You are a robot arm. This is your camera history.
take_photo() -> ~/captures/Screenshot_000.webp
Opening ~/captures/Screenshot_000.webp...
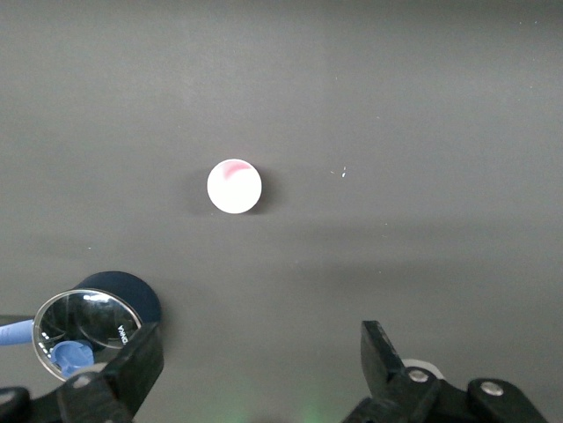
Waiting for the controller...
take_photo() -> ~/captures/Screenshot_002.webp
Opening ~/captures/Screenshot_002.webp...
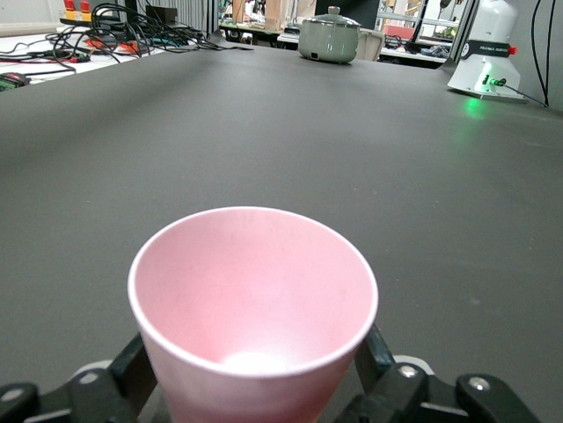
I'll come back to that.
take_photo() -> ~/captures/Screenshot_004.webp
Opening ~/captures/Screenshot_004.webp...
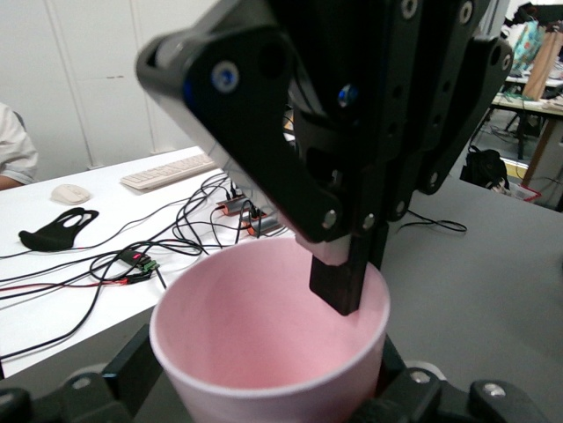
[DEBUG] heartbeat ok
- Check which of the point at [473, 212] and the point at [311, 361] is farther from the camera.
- The point at [473, 212]
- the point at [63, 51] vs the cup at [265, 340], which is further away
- The point at [63, 51]
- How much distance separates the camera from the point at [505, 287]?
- ~646 millimetres
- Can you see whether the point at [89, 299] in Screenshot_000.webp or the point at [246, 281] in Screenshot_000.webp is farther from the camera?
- The point at [246, 281] in Screenshot_000.webp
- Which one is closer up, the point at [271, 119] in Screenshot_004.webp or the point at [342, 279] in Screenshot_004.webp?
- The point at [271, 119] in Screenshot_004.webp
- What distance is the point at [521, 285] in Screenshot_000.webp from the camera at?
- ~605 millimetres
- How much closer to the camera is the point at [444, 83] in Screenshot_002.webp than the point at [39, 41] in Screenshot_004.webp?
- 495 millimetres
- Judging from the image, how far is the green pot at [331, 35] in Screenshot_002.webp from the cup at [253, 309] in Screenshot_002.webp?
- ~1395 millimetres
